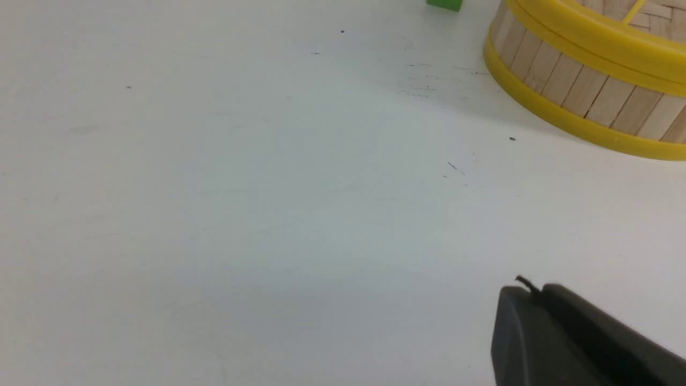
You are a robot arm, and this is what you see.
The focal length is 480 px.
What's the extra depth of point <541, 96> beyond point <14, 339>? About 16.7 cm further away.
Point <90, 232> is how far from the camera? It's about 23.9 cm away.
How far back from the lens is point <69, 251>? Roughly 23.0 cm.
From this vantage point, how far off is point <327, 303>? Maybe 23.0 cm.
Depth of point <388, 82> from the viewer? Somewhere near 37.5 cm.
Estimate how far point <541, 96> lies from point <14, 339> in the physical scene. Somewhere around 35.4 cm.
